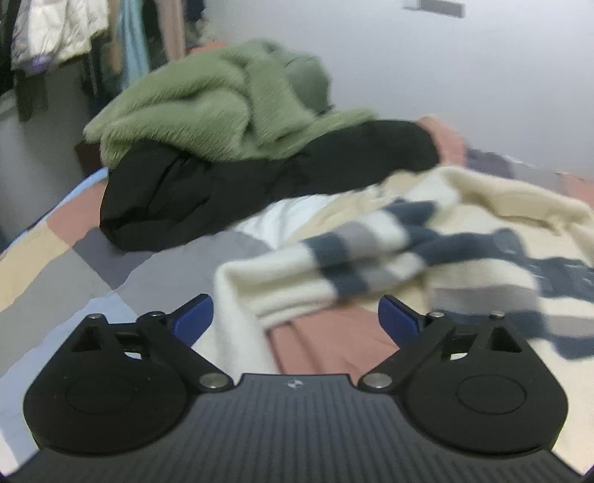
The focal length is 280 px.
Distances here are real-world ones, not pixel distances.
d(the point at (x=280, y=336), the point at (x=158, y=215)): 23.7 centimetres
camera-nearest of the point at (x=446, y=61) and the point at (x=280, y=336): the point at (x=280, y=336)
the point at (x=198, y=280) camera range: 31.1 centimetres
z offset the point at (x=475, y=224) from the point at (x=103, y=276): 5.7 centimetres
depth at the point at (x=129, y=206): 32.0 centimetres
